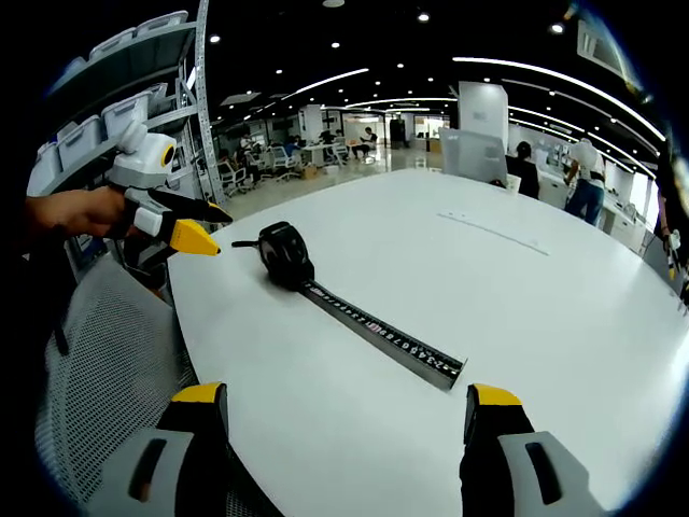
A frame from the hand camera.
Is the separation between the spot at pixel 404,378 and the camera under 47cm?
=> yes
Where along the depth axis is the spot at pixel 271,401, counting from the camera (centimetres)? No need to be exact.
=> 18cm
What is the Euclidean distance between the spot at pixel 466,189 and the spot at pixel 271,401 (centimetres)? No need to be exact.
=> 81cm
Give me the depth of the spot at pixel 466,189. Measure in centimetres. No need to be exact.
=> 68cm
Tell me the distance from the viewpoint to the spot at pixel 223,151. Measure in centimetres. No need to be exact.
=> 411cm
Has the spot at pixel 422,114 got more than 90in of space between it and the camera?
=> yes
